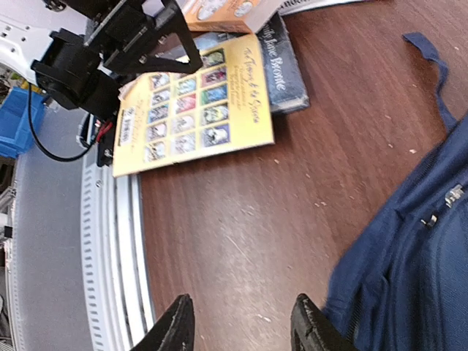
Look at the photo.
Which direction, right or left, would a camera pan that heads away from the bag located at 398,288? Format: JSON -> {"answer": "left"}
Suppose the photo fades out column by column, beginning on the left. Is the blue strap located at 429,53 gone before the middle of the picture? Format: JSON -> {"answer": "no"}
In standard image coordinates, is the x value of the bag located at 398,288 less than half the image width? Format: JSON -> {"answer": "no"}
To close the horizontal gap between the blue strap located at 429,53 and the gripper by moving only the blue strap located at 429,53, should it be shifted left or right? Format: JSON -> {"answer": "left"}
